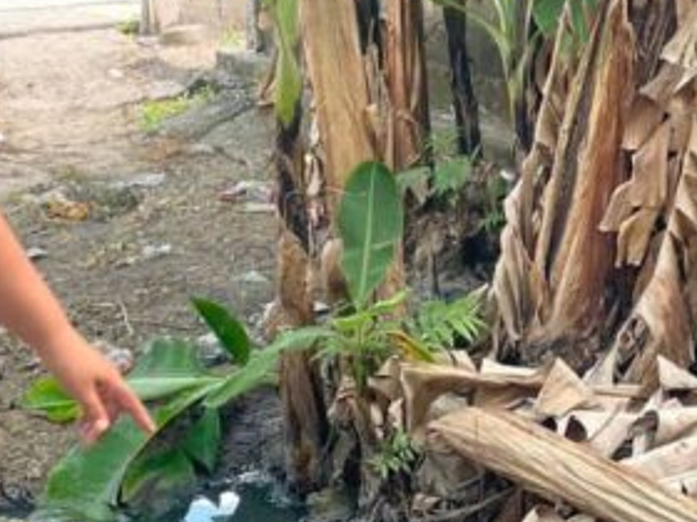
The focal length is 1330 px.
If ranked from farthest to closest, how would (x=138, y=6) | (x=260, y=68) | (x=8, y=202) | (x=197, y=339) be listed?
(x=138, y=6) > (x=260, y=68) > (x=8, y=202) > (x=197, y=339)

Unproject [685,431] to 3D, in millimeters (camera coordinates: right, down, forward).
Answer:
(752, 379, 2945)

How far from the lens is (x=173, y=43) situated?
10.5 meters

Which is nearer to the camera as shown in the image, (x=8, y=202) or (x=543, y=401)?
(x=543, y=401)

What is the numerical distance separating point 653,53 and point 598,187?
1.17 ft

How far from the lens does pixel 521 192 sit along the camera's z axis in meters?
3.36

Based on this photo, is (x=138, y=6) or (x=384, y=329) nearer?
(x=384, y=329)

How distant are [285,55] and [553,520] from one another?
119cm

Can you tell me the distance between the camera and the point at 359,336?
10.2 feet

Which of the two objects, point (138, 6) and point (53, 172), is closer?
point (53, 172)

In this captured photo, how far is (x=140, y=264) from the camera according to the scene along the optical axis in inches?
216

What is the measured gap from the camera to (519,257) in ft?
10.9

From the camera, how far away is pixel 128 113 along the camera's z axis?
8.72 meters

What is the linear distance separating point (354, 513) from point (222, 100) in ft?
16.2

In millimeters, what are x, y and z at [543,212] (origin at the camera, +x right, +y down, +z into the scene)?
(493, -123, 3325)

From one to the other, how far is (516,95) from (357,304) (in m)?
0.99

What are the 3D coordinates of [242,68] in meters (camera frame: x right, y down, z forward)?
(-0.66, -1.22, 8.37)

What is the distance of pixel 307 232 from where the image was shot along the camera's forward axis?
326 centimetres

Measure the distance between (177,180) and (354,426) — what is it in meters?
3.72

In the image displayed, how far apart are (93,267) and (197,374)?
7.18ft

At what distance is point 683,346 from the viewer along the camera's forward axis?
322 cm

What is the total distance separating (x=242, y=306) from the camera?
4873 mm

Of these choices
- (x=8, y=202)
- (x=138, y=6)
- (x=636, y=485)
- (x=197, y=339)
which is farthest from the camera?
(x=138, y=6)
